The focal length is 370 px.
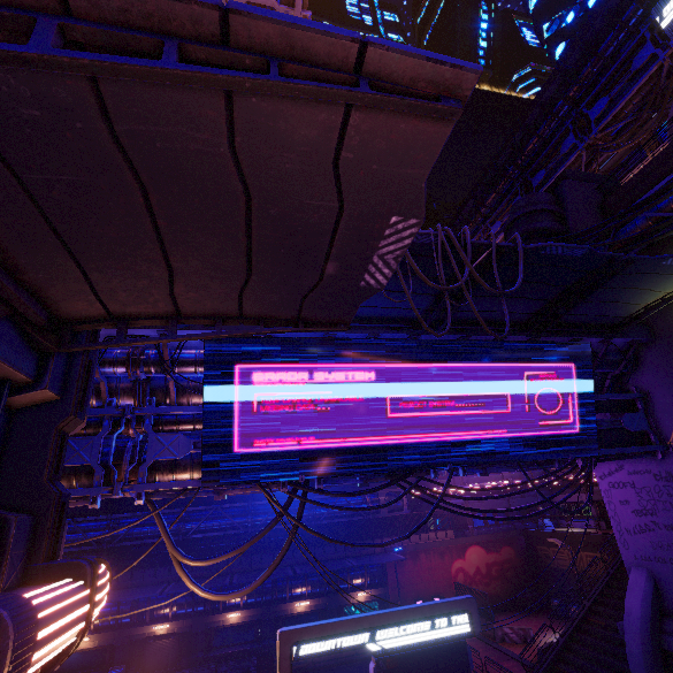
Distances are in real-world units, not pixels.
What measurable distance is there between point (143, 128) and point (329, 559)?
3374 cm

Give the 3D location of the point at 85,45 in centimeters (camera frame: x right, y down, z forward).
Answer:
(-151, -176, 234)

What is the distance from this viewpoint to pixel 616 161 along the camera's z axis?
38918 mm

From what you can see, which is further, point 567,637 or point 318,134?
point 567,637

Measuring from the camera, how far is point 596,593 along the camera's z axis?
71.9 ft

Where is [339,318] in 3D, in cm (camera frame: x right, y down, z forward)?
(7, -28, 575)

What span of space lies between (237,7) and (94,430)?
39.3 feet

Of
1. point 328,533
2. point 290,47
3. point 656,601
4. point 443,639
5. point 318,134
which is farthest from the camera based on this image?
point 328,533

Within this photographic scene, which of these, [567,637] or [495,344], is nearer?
[495,344]

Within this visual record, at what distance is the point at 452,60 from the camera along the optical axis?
254cm

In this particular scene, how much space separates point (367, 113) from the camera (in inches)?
111

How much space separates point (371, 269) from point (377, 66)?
2.30 meters

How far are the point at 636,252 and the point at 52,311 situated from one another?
820 inches

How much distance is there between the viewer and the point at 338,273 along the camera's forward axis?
184 inches

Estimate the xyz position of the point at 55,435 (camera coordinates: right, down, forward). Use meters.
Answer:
(-3.77, 1.34, 5.06)

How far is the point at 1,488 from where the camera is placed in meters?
4.68

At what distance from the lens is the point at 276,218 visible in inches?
148

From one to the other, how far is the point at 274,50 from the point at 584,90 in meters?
47.6

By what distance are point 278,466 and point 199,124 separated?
985cm

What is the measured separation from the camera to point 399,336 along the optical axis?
1280 centimetres

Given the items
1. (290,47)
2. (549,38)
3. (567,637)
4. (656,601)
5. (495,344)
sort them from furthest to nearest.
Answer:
(549,38) → (567,637) → (656,601) → (495,344) → (290,47)

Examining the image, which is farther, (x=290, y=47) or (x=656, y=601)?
(x=656, y=601)

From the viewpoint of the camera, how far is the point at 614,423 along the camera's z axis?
571 inches
